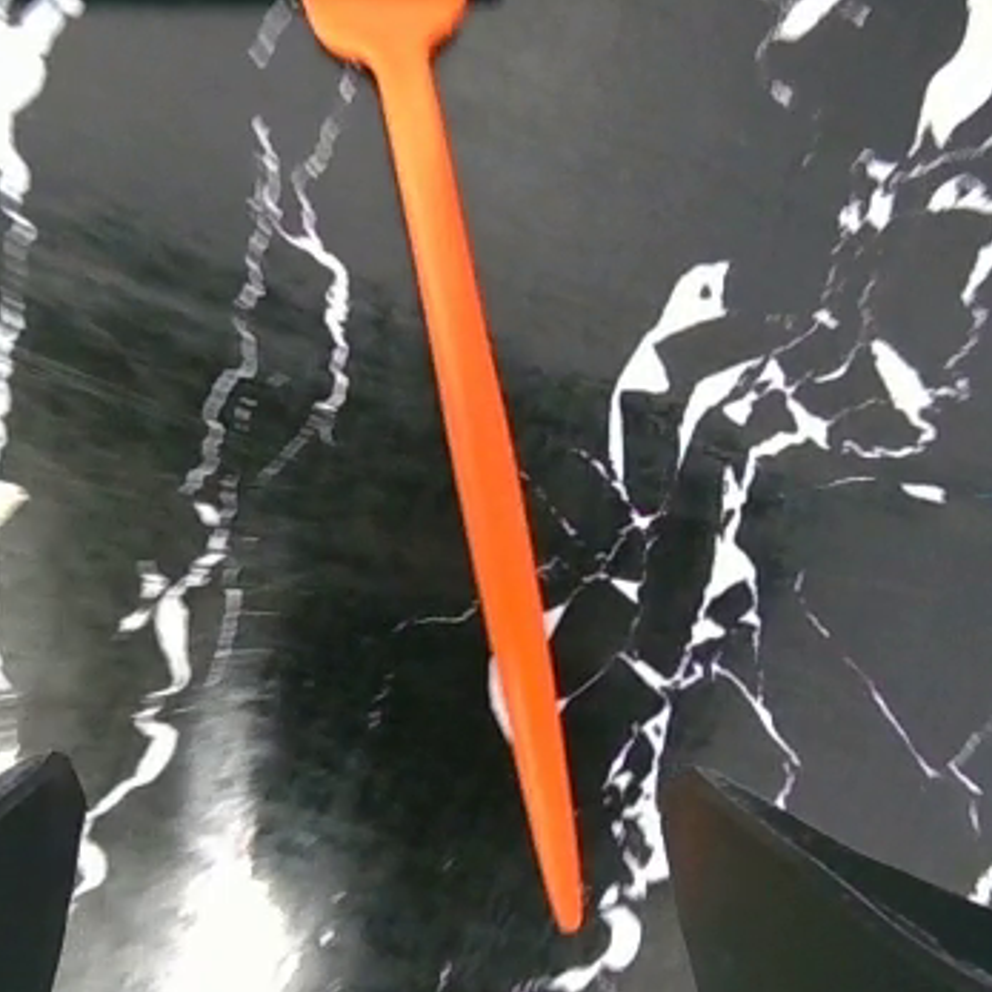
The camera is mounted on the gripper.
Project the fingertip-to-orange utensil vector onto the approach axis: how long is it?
About 3.3 in
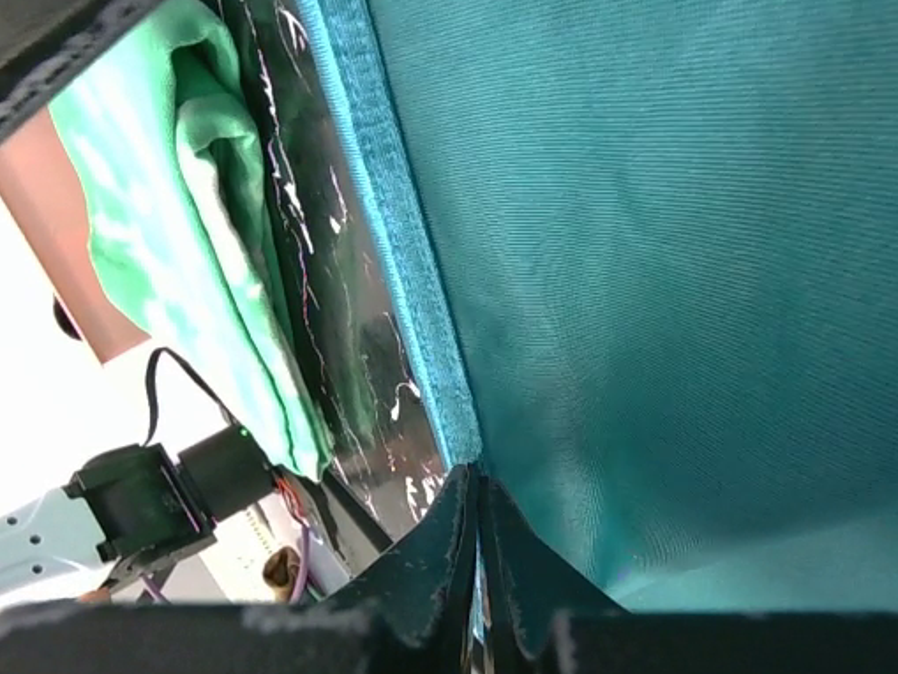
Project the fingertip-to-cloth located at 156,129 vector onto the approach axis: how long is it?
About 5.0 in
